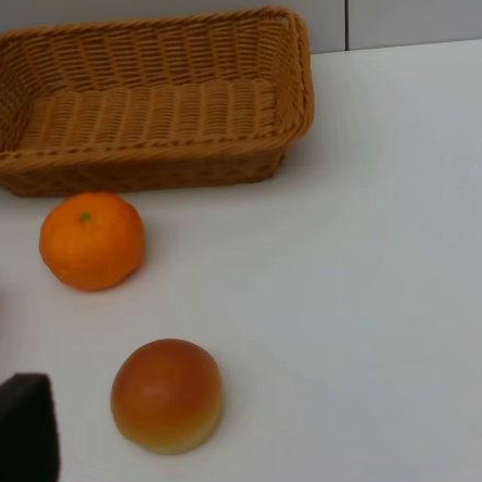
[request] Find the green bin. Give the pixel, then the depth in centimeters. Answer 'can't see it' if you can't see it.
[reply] can't see it
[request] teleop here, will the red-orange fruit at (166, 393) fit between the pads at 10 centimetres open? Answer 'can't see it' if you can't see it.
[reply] yep
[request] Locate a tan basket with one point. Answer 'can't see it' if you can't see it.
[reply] (127, 104)
